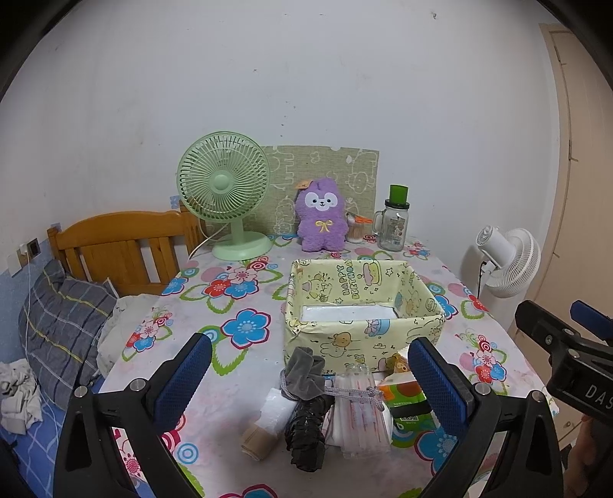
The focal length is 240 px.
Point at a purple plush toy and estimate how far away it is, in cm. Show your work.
Location: (324, 215)
Endpoints: (298, 217), (345, 213)
Size in pixels = √((345 − 298)² + (217 − 213)²) = 47 px
Real size ≈ 12.9 cm
Distance from the camera = focal length × real size ÷ size in pixels = 240 × 12.9 ÷ 47 = 65.9 cm
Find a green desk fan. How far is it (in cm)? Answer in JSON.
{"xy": [224, 192], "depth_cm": 47.0}
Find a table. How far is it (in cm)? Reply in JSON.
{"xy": [238, 387], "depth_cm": 27.2}
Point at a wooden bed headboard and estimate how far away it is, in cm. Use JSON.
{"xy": [115, 245], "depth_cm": 69.5}
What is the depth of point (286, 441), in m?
0.18
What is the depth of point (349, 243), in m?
0.70
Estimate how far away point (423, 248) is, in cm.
68.0
